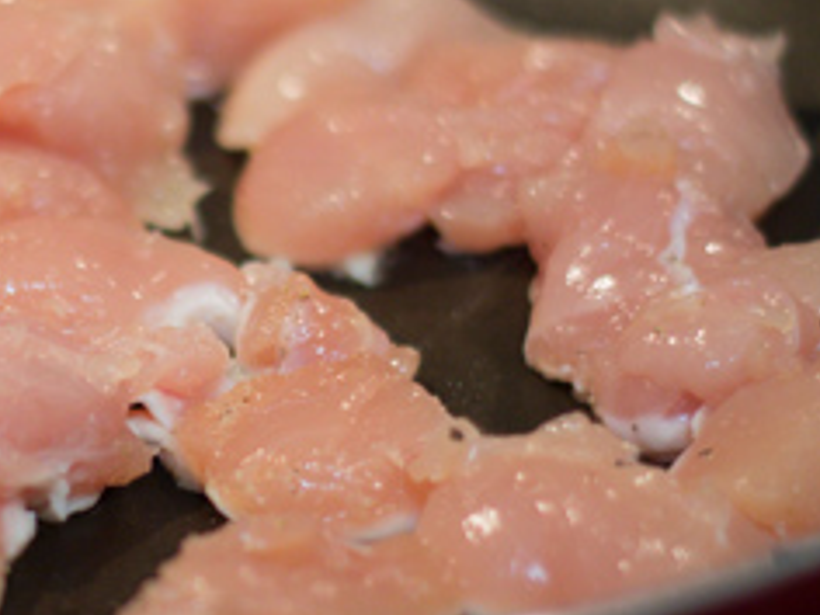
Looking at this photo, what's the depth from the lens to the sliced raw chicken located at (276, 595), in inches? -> 11.5 inches.
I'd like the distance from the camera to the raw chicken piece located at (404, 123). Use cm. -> 36.6 centimeters.
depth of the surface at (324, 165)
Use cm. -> 36.2 centimeters.
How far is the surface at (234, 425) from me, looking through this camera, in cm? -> 32.3 centimeters.
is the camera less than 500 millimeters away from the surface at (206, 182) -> Yes.
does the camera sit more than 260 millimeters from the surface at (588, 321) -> Yes.
